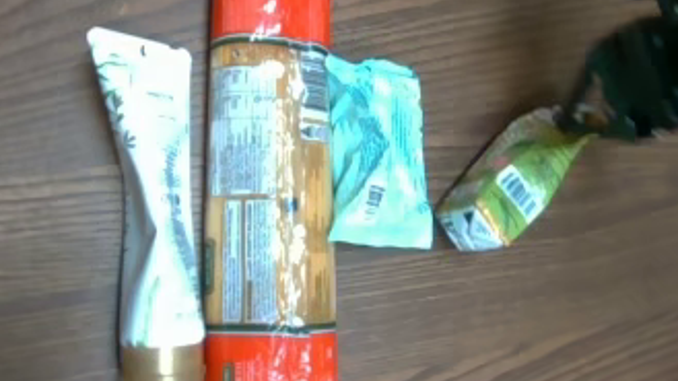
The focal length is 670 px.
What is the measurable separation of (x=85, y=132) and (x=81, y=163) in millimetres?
20

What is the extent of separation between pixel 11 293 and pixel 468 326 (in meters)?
0.30

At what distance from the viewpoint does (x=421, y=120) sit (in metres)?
0.46

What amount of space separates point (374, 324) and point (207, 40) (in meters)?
0.22

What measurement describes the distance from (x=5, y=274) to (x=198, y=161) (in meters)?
0.14

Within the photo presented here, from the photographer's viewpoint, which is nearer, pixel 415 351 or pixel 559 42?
pixel 415 351

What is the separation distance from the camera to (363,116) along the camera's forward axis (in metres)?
0.45

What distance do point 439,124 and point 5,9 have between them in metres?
0.30

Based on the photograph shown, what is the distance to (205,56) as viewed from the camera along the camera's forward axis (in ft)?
1.47

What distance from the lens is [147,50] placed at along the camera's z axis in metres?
0.41

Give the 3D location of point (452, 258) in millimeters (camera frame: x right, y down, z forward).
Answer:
(81, 49, 485)

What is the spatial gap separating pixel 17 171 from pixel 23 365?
0.379 feet

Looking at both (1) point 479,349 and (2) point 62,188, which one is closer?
(2) point 62,188

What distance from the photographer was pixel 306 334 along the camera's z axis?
0.41 metres

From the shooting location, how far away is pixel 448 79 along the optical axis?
50.7cm

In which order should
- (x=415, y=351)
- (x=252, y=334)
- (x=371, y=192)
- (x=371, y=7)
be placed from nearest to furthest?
(x=252, y=334)
(x=371, y=192)
(x=415, y=351)
(x=371, y=7)

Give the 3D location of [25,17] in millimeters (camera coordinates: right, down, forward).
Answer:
(-196, -108, 416)

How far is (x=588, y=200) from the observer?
53.1 cm

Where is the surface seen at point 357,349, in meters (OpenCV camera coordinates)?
(0.012, 0.108, 0.452)

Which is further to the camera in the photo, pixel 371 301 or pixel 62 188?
pixel 371 301

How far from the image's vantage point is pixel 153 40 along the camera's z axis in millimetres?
440

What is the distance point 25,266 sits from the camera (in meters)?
0.39

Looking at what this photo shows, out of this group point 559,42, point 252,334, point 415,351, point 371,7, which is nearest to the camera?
point 252,334
